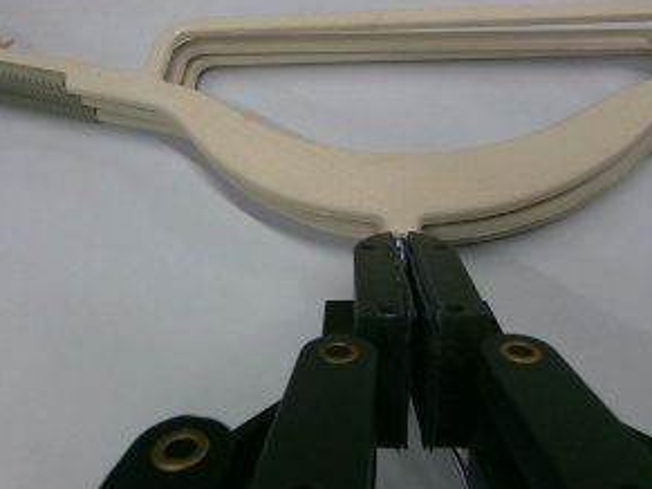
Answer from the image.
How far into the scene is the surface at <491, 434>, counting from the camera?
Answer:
66 millimetres.
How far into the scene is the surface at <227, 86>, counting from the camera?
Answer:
159 millimetres.
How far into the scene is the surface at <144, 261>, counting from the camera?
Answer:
133 millimetres.
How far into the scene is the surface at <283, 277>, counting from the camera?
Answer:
124 millimetres.
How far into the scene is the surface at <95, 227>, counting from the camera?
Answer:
141 millimetres.
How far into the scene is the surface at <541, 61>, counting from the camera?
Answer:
142 millimetres.
